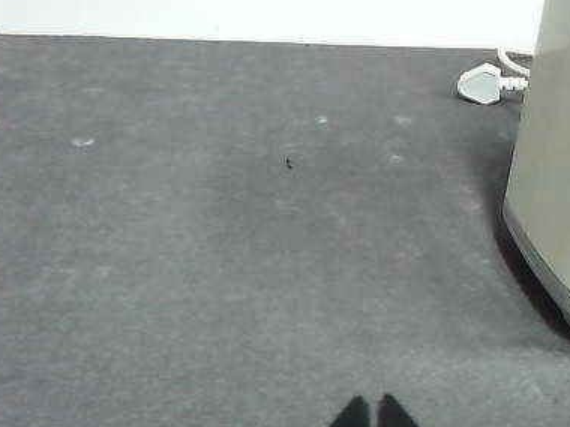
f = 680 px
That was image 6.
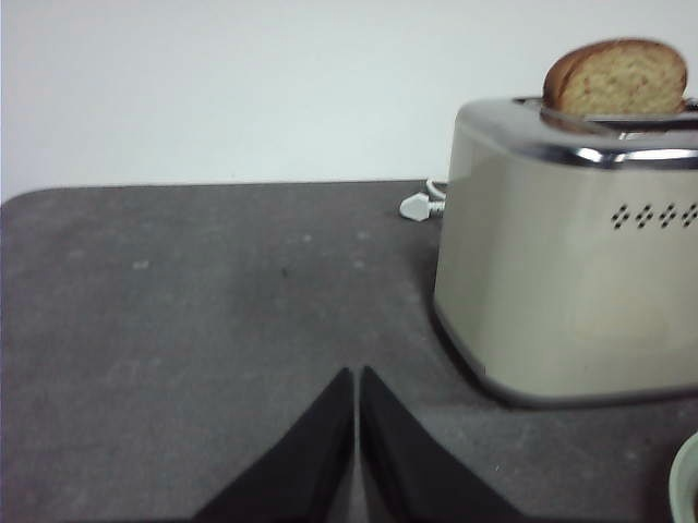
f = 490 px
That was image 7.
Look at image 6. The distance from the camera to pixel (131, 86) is 24 inches.
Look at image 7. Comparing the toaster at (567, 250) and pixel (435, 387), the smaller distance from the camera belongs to the toaster at (567, 250).
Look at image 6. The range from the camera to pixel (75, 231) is 16 inches.
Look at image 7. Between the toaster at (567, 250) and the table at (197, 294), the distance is 13 inches.
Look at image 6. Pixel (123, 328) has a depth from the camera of 13 inches.
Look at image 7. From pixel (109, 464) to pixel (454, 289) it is 10 inches.
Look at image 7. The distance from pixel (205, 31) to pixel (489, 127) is 19 inches.
